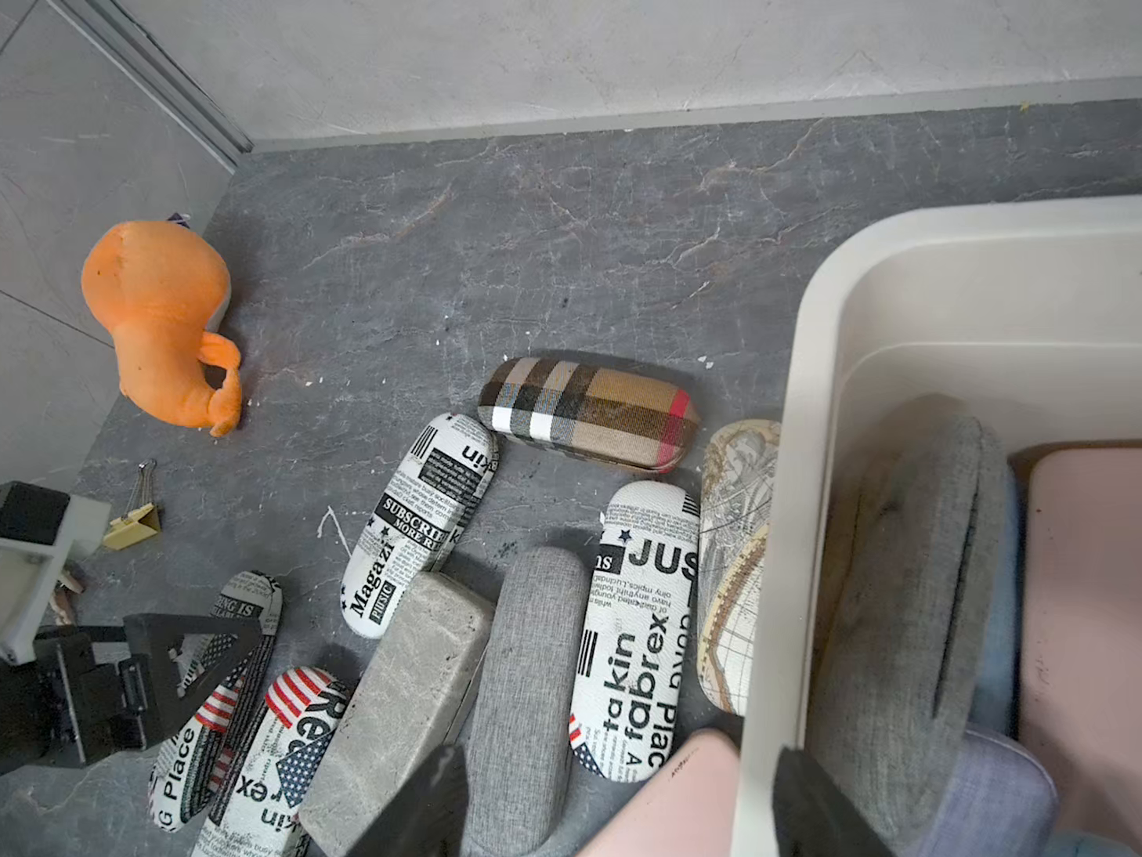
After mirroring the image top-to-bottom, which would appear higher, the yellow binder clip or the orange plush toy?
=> the yellow binder clip
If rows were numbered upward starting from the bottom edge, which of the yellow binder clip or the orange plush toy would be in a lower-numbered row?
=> the yellow binder clip
